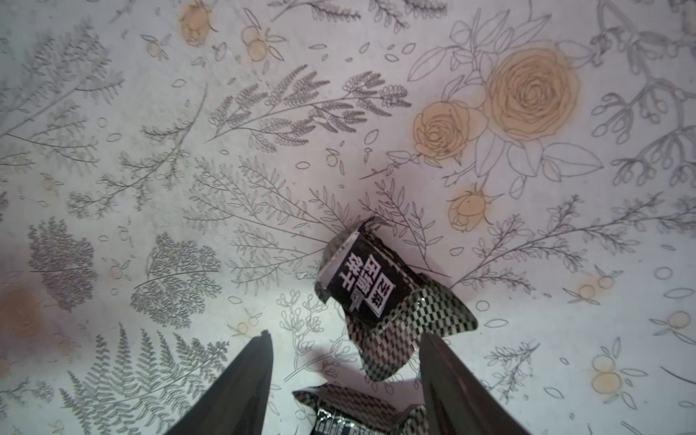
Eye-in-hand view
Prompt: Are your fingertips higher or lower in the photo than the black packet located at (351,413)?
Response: higher

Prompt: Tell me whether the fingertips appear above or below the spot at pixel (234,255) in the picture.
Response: below

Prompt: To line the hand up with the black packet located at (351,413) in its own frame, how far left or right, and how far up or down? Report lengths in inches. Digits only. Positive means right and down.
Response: [0.2, 2.2]

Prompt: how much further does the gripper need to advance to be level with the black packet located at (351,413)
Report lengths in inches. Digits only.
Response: 0.3

